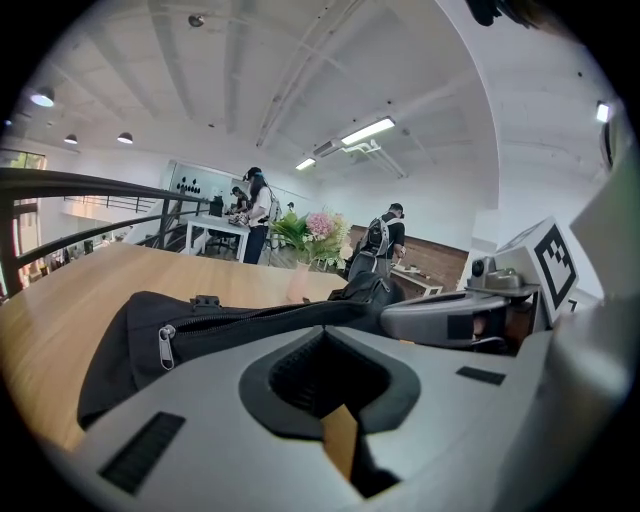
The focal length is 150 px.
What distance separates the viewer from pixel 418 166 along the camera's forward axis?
2.65 m

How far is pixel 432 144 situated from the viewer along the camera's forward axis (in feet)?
6.57

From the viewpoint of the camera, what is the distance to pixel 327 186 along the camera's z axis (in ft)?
17.27

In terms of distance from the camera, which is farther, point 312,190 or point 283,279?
point 312,190

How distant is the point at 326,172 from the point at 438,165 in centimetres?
385.7

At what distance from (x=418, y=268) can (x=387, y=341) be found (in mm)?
3128

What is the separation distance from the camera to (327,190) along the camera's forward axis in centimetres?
524.2

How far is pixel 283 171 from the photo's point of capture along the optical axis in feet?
16.37

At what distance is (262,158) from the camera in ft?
15.22

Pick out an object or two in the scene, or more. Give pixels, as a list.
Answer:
- bench [217,223]
- bag [230,325]

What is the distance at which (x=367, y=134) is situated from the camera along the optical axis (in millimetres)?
2125

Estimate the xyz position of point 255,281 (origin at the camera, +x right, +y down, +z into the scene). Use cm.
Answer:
(-24.0, 10.2, 52.6)

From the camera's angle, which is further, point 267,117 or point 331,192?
point 331,192

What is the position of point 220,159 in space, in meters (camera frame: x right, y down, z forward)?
(-3.373, -3.193, 4.032)

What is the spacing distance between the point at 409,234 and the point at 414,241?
18.7 centimetres

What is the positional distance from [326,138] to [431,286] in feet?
13.50

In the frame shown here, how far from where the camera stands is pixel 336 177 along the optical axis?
4.95 meters

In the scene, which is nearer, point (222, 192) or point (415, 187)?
point (415, 187)
